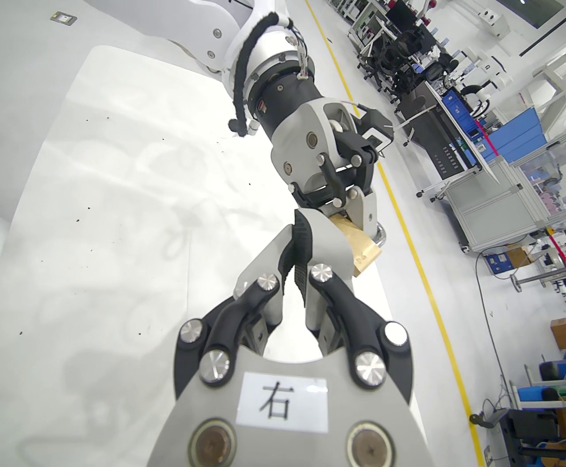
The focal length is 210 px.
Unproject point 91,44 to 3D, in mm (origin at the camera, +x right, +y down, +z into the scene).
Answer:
(-1171, -1076, 1081)

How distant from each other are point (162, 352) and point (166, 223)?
171 mm

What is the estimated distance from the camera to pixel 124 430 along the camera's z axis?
0.622ft

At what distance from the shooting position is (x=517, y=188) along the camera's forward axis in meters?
2.12

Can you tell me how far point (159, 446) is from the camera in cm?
4.2

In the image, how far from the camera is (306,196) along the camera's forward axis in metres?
0.18

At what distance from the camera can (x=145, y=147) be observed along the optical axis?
0.34m

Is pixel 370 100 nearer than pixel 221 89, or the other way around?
pixel 221 89

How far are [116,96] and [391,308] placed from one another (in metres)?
1.75

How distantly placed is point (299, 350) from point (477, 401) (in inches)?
87.03

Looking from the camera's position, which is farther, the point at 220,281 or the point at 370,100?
the point at 370,100

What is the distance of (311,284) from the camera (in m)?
0.09

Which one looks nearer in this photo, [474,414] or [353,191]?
[353,191]

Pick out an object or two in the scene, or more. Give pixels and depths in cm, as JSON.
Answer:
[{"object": "padlock", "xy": [364, 256], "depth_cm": 14.6}]

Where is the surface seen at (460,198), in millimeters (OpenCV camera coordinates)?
(2194, -332, 2607)

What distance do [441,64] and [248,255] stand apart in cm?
453.5

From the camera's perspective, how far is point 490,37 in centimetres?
396.7

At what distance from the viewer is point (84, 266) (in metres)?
0.24
